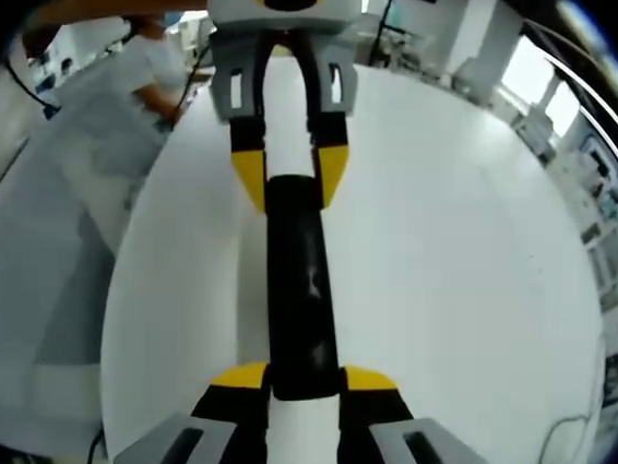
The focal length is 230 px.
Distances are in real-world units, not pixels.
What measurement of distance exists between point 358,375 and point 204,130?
361 millimetres

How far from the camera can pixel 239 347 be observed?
0.160 metres

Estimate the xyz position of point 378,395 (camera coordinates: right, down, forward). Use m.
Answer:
(0.027, 0.062, 0.069)

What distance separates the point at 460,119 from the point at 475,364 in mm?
609

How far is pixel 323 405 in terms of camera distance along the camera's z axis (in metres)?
0.142

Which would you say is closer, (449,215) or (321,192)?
(321,192)

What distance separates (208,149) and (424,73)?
7.983ft

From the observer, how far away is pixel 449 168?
32.8 cm

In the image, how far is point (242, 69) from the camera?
113 mm

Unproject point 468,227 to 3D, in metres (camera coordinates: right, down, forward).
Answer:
(0.219, -0.011, 0.262)

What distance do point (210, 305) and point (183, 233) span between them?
82mm

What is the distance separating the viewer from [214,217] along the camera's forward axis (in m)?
0.222

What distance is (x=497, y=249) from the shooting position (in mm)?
251

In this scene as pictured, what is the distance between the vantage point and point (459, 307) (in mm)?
199

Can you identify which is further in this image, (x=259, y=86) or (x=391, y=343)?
(x=391, y=343)

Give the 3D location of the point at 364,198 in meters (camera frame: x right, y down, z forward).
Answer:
(0.063, -0.039, 0.259)

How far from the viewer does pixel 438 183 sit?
0.978 feet

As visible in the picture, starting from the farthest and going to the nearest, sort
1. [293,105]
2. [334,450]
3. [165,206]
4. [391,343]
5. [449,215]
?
1. [293,105]
2. [449,215]
3. [165,206]
4. [391,343]
5. [334,450]

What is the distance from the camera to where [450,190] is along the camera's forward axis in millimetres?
296

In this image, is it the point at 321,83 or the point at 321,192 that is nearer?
the point at 321,83

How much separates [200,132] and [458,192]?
40.1 cm

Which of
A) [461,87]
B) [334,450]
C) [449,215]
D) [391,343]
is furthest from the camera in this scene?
[461,87]

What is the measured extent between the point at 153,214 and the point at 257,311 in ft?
0.534
